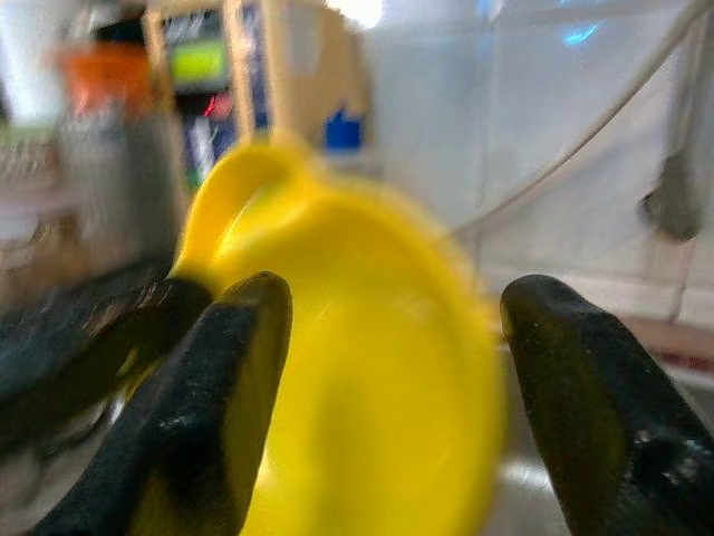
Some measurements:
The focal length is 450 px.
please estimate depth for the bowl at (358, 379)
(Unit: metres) 0.134 metres
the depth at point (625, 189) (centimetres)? 40.2 centimetres
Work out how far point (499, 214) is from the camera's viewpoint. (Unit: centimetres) 45.7 centimetres
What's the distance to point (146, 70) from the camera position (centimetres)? 35.4 centimetres
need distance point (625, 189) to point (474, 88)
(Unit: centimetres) 16.8 centimetres
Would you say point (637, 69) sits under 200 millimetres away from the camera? no
